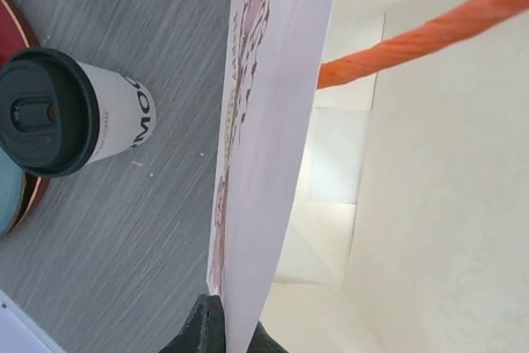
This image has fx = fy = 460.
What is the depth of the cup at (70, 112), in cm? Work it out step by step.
Actual size ≈ 8.2 cm
Opposite edges: (46, 175), (88, 66)
Size in pixels = sqrt((88 - 46)^2 + (175 - 66)^2) = 117 px
Depth = focal length * actual size / size in pixels = 460 * 8.2 / 117 = 32.2 cm
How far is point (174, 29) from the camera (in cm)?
38.0
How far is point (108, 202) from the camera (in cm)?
45.1
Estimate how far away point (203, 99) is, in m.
0.387
